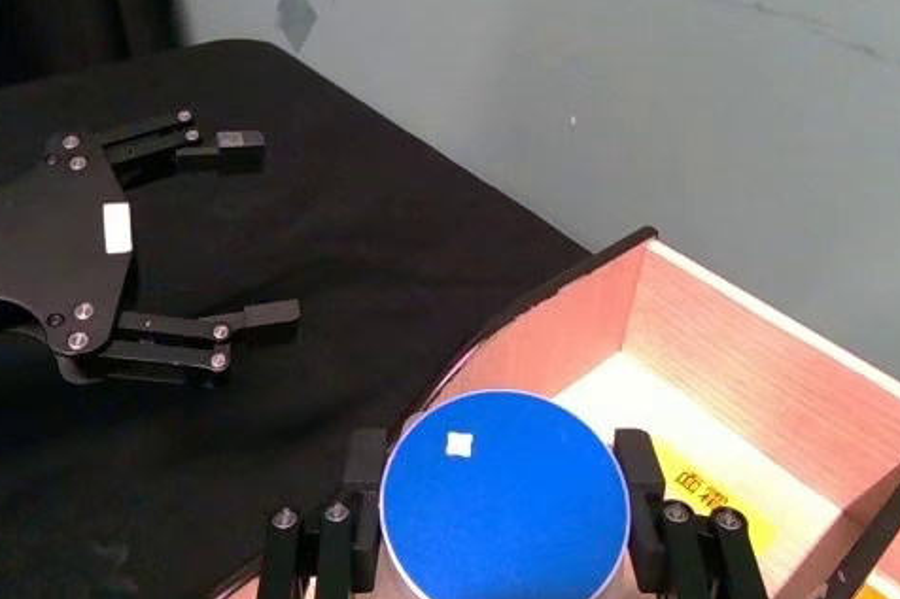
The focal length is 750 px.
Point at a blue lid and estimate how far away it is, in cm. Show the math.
Pixel: (505, 507)
Edges: (382, 502), (626, 498)
Span in the image = √((626 - 382)² + (502 - 498)²) = 244 px
True span ≈ 4.7 cm
Depth = focal length × true span / span in the image = 750 × 4.7 / 244 = 14.4 cm
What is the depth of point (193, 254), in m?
0.459
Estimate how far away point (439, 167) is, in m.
0.560
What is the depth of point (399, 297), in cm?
43.7
